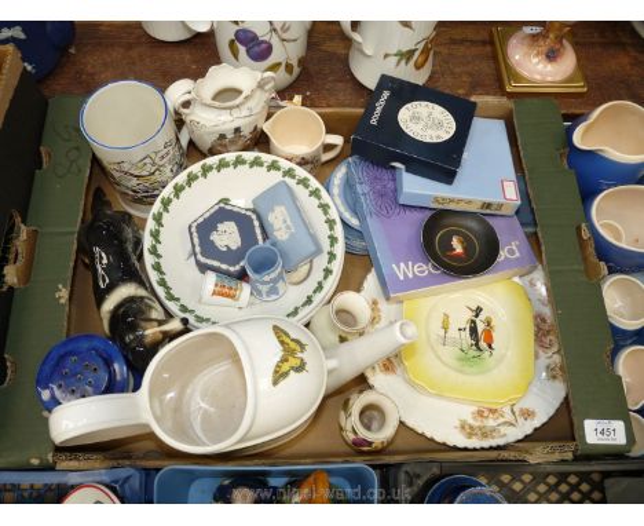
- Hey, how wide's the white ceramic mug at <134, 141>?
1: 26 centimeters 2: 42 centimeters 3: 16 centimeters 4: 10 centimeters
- 4
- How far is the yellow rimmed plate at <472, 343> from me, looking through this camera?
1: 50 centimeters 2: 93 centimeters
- 2
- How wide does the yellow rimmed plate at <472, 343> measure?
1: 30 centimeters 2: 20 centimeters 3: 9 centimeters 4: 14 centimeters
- 4
